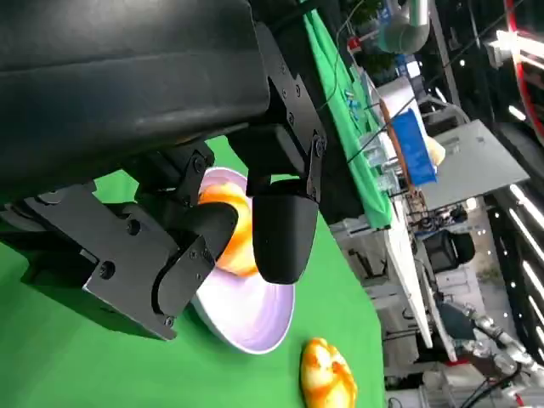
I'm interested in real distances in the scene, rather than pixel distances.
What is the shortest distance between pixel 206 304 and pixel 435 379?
2.339 meters

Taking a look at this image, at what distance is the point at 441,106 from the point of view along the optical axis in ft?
15.129

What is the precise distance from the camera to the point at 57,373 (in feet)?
0.590

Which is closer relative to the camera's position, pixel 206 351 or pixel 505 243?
pixel 206 351

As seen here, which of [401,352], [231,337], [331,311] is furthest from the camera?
[401,352]

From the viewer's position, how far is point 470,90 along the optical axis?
4.826 m

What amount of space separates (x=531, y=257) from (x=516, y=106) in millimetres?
2305

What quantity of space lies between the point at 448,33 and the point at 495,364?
171.63 inches

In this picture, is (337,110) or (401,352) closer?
(337,110)

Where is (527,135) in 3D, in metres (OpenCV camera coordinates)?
(3.488, -0.975, 4.603)

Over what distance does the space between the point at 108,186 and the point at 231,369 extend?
0.195 meters

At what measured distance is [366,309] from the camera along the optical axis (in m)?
0.819

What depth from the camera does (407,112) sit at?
1.006 meters

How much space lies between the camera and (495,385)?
1.862m

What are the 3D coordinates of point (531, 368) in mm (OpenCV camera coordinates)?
(1385, 891, 1799)

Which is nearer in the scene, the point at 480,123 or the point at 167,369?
the point at 167,369

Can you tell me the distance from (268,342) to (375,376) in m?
0.466

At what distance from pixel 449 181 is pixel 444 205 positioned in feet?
0.421

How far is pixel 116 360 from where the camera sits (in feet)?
0.694

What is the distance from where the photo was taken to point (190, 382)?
260 millimetres

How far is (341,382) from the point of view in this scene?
417mm

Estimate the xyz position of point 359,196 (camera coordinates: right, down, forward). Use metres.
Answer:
(0.250, -0.026, 1.008)

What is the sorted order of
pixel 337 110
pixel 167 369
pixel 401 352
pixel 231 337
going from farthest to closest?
pixel 401 352, pixel 337 110, pixel 231 337, pixel 167 369
